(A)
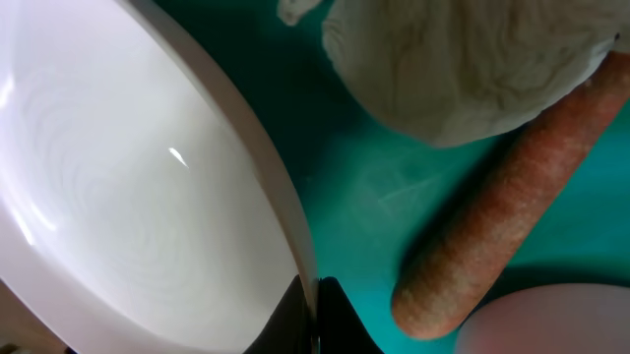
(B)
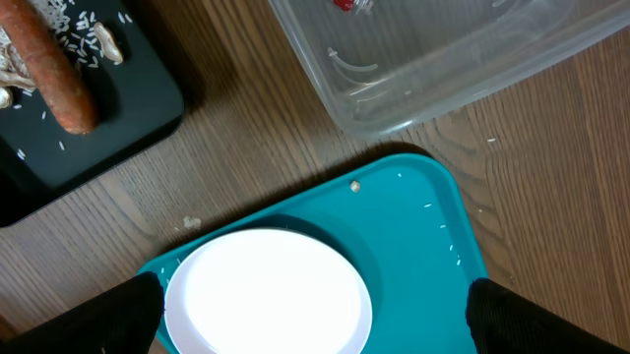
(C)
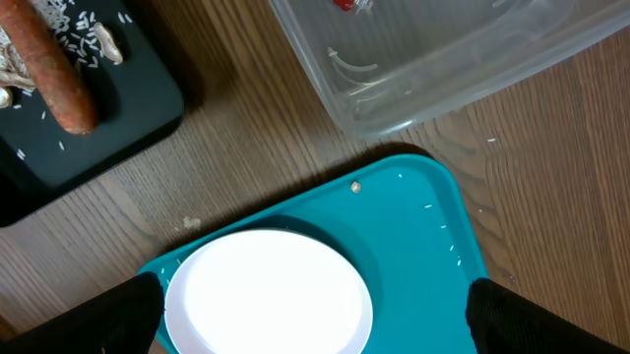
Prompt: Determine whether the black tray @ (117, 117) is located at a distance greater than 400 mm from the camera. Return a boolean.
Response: False

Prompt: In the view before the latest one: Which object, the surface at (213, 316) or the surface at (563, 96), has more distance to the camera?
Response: surface at (213, 316)

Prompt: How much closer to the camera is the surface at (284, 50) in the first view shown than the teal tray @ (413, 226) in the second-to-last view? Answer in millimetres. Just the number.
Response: 173

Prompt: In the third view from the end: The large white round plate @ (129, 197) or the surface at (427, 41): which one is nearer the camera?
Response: surface at (427, 41)

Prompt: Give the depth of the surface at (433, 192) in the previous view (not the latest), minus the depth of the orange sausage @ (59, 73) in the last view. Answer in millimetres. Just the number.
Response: 59

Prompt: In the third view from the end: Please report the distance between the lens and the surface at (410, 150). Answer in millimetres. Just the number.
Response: 118

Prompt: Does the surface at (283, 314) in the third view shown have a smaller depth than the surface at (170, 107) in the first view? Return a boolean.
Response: False

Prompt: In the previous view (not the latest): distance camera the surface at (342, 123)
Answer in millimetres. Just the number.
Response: 249

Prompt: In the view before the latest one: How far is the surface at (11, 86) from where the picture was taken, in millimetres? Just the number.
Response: 234

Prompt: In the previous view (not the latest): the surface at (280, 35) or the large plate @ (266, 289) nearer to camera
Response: surface at (280, 35)

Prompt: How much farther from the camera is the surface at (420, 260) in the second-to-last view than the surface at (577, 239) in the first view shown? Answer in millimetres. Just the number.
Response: 178

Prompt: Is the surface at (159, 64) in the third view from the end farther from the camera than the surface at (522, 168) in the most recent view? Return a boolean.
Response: False

